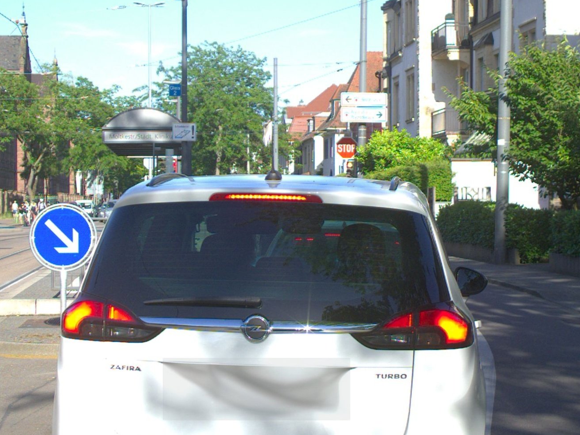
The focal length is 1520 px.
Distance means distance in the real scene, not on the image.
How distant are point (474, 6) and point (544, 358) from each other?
171 feet

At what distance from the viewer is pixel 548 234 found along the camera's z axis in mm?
34244

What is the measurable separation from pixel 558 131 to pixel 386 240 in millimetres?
29237

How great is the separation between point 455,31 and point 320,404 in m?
60.5

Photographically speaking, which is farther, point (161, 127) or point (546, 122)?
point (546, 122)

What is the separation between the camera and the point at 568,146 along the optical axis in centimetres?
3464

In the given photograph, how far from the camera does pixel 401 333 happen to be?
18.9 feet

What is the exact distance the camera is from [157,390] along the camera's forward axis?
587 cm

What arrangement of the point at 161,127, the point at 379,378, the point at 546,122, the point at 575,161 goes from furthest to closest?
1. the point at 546,122
2. the point at 575,161
3. the point at 161,127
4. the point at 379,378

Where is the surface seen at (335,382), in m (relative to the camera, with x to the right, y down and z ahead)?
(0.17, 0.62, 5.79)

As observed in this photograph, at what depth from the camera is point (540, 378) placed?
1366cm

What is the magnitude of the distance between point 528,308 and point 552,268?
1025 cm

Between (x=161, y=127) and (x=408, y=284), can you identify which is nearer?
(x=408, y=284)

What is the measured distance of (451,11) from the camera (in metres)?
67.0

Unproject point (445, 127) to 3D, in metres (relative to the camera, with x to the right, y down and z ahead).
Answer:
(6.84, -3.96, 67.09)

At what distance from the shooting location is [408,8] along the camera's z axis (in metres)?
75.0

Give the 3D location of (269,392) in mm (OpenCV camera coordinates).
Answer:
(-80, 681, 5953)

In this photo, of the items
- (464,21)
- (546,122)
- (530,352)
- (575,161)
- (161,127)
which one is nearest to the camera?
(530,352)

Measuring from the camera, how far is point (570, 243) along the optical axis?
30.6 m

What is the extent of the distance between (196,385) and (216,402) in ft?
1.03

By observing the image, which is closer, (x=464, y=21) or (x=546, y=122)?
(x=546, y=122)

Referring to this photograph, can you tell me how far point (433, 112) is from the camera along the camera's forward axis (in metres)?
67.0

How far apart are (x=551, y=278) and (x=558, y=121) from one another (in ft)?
18.1
